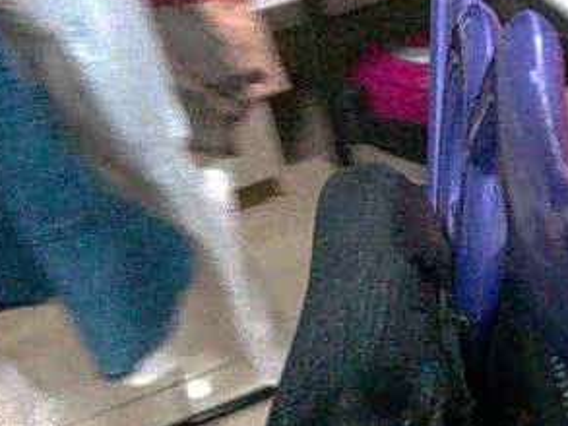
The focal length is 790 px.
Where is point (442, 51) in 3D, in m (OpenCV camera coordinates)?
(0.022, -0.023, 0.109)

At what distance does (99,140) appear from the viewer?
0.622 meters

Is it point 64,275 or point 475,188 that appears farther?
point 64,275

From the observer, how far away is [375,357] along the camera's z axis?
0.206ft

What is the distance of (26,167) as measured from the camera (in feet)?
1.756

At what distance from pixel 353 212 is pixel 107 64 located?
503 millimetres

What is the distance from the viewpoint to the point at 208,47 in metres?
0.479

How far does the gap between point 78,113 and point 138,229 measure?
10.1 centimetres

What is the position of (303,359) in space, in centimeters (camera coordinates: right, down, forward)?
(0.2, 1.2, 6.7)

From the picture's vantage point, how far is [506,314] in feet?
0.223

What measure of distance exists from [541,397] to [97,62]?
533 mm

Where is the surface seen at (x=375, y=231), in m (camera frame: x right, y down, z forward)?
(0.009, 0.002, 0.076)

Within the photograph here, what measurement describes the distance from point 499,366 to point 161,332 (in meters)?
0.563

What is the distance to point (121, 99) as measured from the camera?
57.0 centimetres

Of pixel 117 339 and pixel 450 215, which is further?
pixel 117 339

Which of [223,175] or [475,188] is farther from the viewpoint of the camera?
[223,175]

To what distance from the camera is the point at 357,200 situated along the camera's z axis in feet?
0.268

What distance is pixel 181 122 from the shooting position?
54.5 centimetres

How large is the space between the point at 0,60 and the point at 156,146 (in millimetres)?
121

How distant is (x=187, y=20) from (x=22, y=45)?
169 mm

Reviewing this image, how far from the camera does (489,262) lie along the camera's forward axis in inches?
2.83
